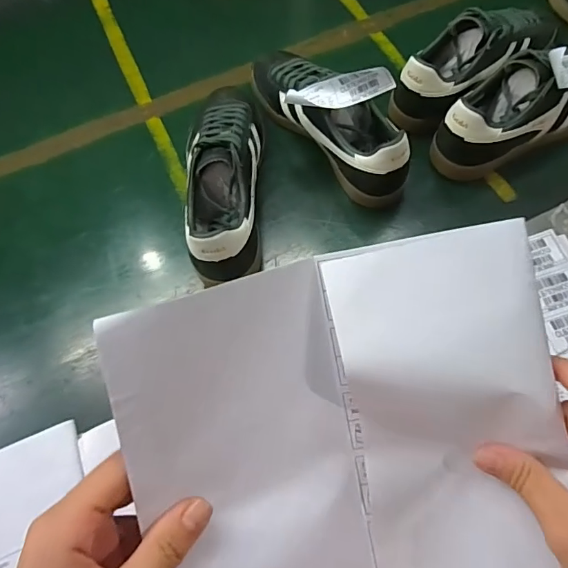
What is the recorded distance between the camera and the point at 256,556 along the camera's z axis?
0.27 meters

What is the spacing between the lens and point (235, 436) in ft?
0.86

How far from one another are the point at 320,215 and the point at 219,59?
0.59 meters

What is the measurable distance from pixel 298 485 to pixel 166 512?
7.5cm

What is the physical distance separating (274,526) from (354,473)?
2.13 inches

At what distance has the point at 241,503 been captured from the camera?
0.876ft

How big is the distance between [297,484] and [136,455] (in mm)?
98

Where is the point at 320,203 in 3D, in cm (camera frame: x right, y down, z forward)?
(4.5, -10.1, 55.2)

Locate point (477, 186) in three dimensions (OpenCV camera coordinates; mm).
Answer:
(237, -122, 546)

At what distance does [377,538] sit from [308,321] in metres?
0.14

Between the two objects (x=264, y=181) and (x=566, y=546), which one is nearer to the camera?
(x=566, y=546)

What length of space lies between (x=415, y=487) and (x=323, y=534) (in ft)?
0.20

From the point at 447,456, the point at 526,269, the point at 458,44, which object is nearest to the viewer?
the point at 526,269

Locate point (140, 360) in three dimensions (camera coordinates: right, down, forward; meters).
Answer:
(-0.065, 0.033, 0.216)

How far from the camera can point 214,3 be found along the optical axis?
86.8 cm

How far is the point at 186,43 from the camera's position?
2.887 feet

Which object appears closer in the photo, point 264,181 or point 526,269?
point 526,269

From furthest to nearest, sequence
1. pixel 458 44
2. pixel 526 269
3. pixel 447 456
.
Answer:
1. pixel 458 44
2. pixel 447 456
3. pixel 526 269

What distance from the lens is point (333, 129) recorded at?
0.49 meters

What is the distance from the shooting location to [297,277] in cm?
26.1

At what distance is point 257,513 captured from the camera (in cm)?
27.2

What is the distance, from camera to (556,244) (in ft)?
1.53

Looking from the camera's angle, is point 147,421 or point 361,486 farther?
point 361,486
